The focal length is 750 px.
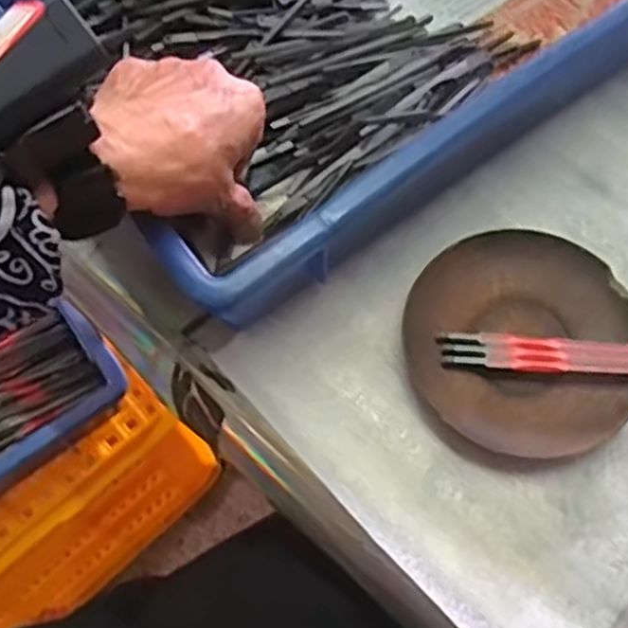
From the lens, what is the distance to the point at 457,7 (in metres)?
0.478

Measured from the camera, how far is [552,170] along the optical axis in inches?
16.78

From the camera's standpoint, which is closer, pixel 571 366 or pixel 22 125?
pixel 22 125

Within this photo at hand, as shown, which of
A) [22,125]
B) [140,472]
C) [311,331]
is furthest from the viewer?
[140,472]

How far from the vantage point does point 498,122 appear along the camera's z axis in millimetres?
392

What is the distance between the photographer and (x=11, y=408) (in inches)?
25.40

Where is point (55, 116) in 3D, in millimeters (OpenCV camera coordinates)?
(-91, -70, 259)

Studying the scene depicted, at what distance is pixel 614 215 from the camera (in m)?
0.415

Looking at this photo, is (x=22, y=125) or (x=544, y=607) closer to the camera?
(x=22, y=125)

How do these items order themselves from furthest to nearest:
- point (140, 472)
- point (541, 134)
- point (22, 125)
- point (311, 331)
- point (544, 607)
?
1. point (140, 472)
2. point (541, 134)
3. point (311, 331)
4. point (544, 607)
5. point (22, 125)

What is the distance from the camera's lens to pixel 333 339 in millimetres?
388

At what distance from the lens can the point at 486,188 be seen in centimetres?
42.5

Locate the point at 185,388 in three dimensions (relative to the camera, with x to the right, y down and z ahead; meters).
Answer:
(-0.067, 0.038, 0.393)

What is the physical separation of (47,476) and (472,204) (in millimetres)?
446

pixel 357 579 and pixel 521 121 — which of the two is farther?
pixel 521 121

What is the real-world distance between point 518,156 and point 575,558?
216mm

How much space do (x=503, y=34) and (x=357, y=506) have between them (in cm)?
30.0

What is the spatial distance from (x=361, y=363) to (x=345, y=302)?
0.112 ft

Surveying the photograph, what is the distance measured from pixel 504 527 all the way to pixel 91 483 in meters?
0.423

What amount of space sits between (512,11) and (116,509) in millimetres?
593

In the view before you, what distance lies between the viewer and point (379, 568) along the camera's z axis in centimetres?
36.3

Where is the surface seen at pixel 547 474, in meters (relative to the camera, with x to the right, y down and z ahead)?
(0.109, 0.074, 0.359)

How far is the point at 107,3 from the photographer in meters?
0.435
